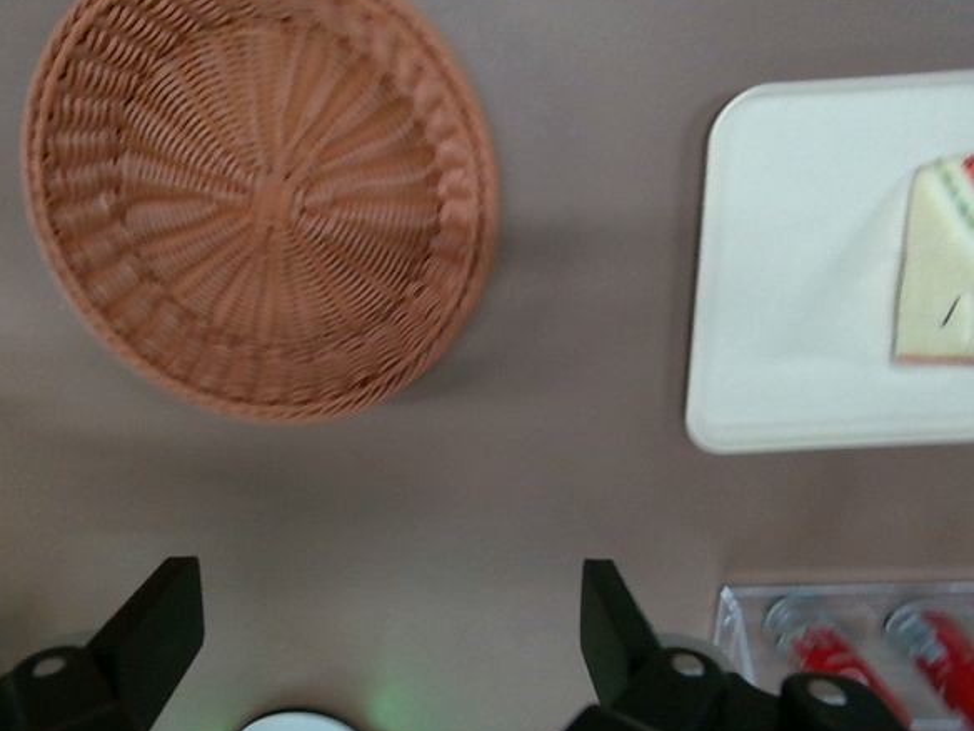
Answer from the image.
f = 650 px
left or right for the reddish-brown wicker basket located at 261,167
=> left
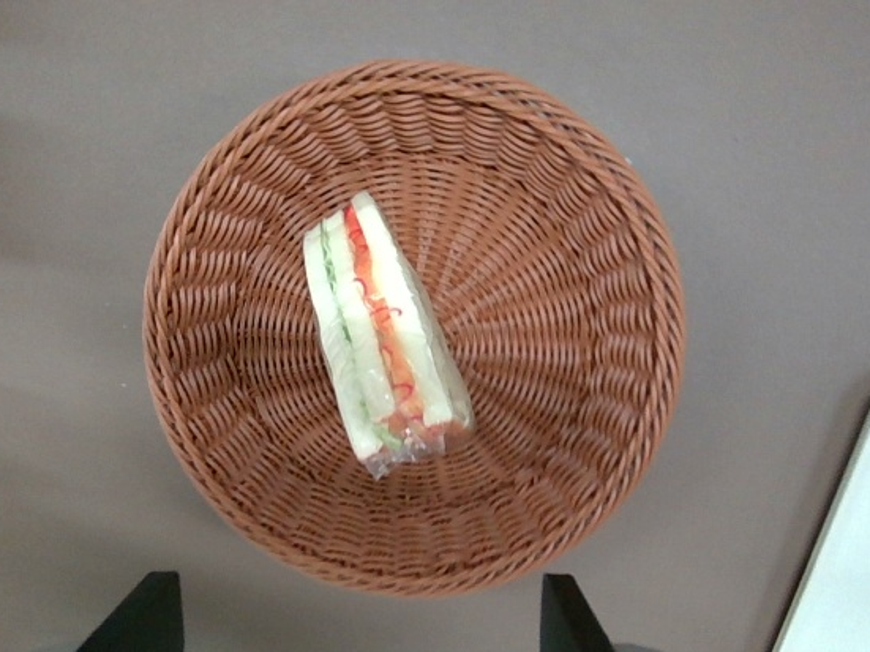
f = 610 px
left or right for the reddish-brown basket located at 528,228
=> right
